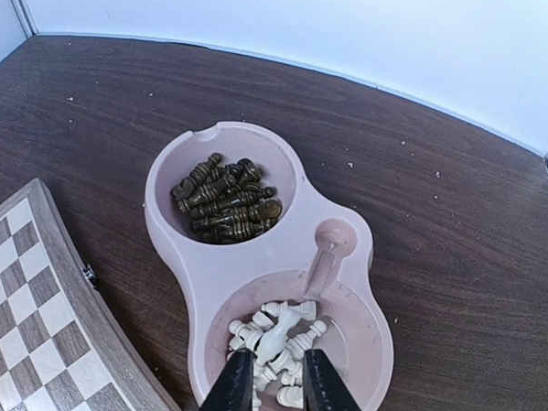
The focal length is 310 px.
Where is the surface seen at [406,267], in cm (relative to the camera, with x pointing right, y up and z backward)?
(12.8, -6.0, -27.8)

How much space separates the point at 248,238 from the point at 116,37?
491mm

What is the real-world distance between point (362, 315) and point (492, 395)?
18.0 centimetres

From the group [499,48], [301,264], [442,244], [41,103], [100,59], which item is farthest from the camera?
[100,59]

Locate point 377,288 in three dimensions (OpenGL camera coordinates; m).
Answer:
(0.094, -0.076, -0.266)

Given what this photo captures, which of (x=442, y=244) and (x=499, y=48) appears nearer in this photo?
(x=442, y=244)

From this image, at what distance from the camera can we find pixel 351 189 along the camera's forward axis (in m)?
0.321

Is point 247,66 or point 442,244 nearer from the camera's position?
point 442,244

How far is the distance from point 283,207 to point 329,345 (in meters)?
0.127

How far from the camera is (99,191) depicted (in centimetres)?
30.3

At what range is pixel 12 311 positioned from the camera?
203 millimetres

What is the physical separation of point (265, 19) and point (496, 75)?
1.167ft

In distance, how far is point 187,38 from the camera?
18.51 inches

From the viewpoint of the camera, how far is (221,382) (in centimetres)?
7.3

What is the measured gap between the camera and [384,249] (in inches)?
11.29

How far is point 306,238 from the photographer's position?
23.3cm

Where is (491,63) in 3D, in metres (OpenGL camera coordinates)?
(0.312, 0.200, -0.336)

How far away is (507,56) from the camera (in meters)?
0.316

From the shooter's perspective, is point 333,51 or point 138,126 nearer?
point 138,126

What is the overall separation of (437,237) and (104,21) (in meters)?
0.675

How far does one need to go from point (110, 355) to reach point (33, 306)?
9.2 centimetres

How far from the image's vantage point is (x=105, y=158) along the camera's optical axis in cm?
32.6

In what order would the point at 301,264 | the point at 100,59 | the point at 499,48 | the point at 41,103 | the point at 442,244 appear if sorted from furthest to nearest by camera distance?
1. the point at 100,59
2. the point at 41,103
3. the point at 499,48
4. the point at 442,244
5. the point at 301,264
